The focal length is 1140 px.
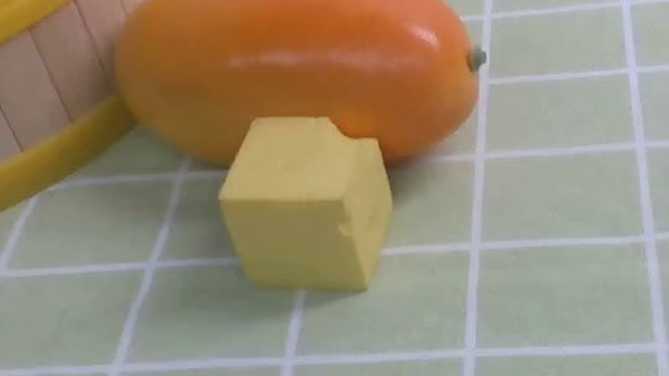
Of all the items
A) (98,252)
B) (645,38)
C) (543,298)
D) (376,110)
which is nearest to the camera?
(543,298)

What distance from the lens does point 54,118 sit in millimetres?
362

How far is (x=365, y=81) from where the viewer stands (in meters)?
0.308

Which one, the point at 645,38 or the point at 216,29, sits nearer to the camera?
the point at 216,29

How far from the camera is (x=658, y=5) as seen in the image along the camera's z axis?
14.90 inches

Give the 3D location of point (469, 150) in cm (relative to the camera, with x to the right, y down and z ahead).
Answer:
(4.1, -1.1, 34.2)

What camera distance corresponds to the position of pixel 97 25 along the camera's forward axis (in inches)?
14.18

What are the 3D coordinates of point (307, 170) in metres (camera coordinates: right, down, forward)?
(-0.007, -0.004, 0.294)

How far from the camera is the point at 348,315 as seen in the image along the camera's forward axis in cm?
30.0

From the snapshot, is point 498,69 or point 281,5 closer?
point 281,5

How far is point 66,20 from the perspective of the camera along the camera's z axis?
1.149 ft

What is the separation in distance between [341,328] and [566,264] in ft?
0.203

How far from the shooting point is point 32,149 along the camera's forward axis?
1.188 feet

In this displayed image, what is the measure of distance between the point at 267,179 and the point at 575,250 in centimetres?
8.4

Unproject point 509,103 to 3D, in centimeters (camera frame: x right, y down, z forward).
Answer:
(5.5, -2.6, 35.6)

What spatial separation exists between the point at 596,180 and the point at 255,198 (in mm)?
99

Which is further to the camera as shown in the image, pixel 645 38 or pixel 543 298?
pixel 645 38

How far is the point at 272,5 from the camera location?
0.319 m

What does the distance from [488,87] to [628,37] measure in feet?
0.162

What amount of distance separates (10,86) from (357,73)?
0.109 m

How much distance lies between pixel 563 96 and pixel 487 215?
0.190 feet

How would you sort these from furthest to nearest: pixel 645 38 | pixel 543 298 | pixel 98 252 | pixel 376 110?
pixel 645 38 → pixel 98 252 → pixel 376 110 → pixel 543 298

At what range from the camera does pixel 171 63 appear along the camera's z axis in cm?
33.3
